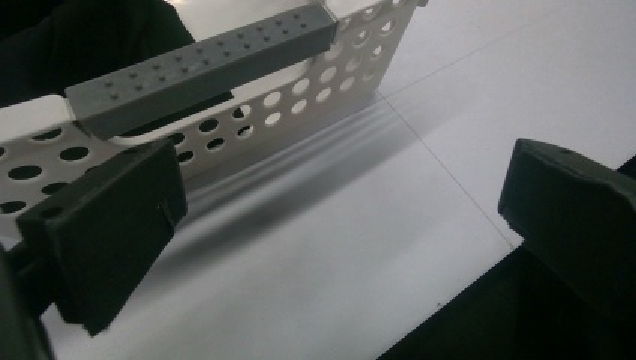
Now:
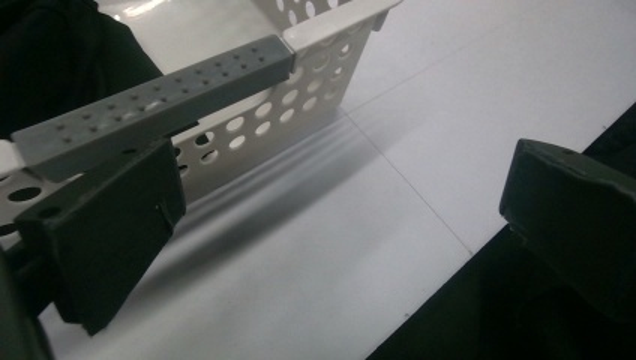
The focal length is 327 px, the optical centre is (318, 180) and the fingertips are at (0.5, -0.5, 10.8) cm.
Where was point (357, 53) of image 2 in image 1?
[400, 31]
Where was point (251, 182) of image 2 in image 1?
[284, 161]
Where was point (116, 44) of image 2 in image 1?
[160, 22]
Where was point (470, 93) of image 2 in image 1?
[516, 81]
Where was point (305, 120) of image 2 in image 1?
[341, 102]
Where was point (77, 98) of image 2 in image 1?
[124, 63]
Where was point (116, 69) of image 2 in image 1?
[159, 44]
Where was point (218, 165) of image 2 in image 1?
[253, 142]
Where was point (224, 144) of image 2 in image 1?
[260, 120]
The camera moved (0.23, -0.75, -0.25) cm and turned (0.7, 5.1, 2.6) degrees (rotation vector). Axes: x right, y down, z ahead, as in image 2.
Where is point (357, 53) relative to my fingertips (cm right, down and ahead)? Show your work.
In image 1: (400, 31)
Lens distortion: small
Corrected for the turn = (400, 31) rotated by (-0.7, -5.1, -2.6) degrees = (363, 35)
Disparity in y = 35 − 53 = -18 px
Pixels from centre = 35 − 180 = -145 px
Depth = (focal length × move down − pixels from centre × move ahead) ÷ disparity = (327 × (-0.75) − (-145) × (-0.25)) ÷ (-18) = (-245.25 − 36.25) ÷ (-18) = -281.5 ÷ (-18) = 15.6 cm
Right of the camera = (x − centre x) × depth ÷ focal length = (357 − 318) × 15.6 ÷ 327 = 1.9 cm
Down from the camera = (y − centre y) × depth ÷ focal length = (53 − 180) × 15.6 ÷ 327 = -6.1 cm
Offset = (right, down, depth) − fingertips = (1.9, -6.1, 15.6) − (0.5, -0.5, 10.8) = (1.4, -5.6, 4.8) cm
Would closing now pinch that exact spot? no
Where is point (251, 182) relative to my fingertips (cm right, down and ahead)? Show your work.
In image 1: (284, 161)
Lens distortion: small
Corrected for the turn = (284, 161) rotated by (-0.7, -5.1, -2.6) degrees = (254, 167)
Disparity in y = 167 − 182 = -15 px
Pixels from centre = 167 − 180 = -13 px
Depth = (focal length × move down − pixels from centre × move ahead) ÷ disparity = (327 × (-0.75) − (-13) × (-0.25)) ÷ (-15) = (-245.25 − 3.25) ÷ (-15) = -248.5 ÷ (-15) = 16.6 cm
Right of the camera = (x − centre x) × depth ÷ focal length = (251 − 318) × 16.6 ÷ 327 = -3.4 cm
Down from the camera = (y − centre y) × depth ÷ focal length = (182 − 180) × 16.6 ÷ 327 = 0.1 cm
Offset = (right, down, depth) − fingertips = (-3.4, 0.1, 16.6) − (0.5, -0.5, 10.8) = (-3.9, 0.6, 5.8) cm
Would closing now pinch that exact spot? no
